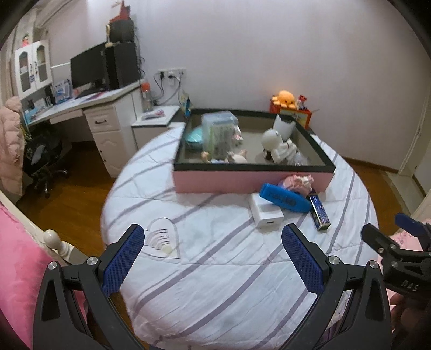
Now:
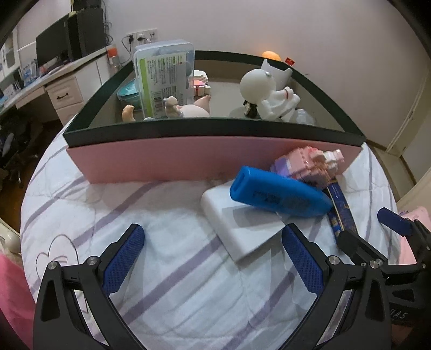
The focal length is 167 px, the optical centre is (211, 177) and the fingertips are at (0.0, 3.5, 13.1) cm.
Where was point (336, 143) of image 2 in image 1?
[313, 172]
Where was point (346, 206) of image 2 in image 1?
[322, 207]
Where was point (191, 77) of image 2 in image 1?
[234, 135]
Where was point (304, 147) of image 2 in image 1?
[292, 175]
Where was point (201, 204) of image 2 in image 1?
[244, 203]
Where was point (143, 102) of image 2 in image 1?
[206, 148]
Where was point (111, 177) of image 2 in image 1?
[193, 189]
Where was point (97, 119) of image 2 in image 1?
[180, 156]
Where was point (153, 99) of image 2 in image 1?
[214, 148]
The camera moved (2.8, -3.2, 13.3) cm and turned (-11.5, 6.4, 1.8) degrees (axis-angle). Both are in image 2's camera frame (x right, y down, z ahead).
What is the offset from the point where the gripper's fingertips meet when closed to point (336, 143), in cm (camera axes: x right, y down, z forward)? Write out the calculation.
Match in image 1: (313, 172)
Lens distortion: too large to triangulate
Estimated depth ≈ 11.3 cm
Right of the camera ≈ 10.9 cm
Down from the camera ≈ -2.9 cm
Offset = (right, down, depth) - fingertips = (10.9, -2.9, 11.3) - (0.0, 3.5, 13.1) = (10.9, -6.4, -1.8) cm
Is that point where the fingertips would close? no
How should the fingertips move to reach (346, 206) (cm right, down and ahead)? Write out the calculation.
Match in image 1: (322, 207)
Lens distortion: too large to triangulate
Estimated depth ≈ 11.7 cm
Right of the camera ≈ 12.7 cm
Down from the camera ≈ 2.7 cm
Offset = (right, down, depth) - fingertips = (12.7, 2.7, 11.7) - (0.0, 3.5, 13.1) = (12.7, -0.8, -1.4) cm
Is that point where the fingertips would close? no
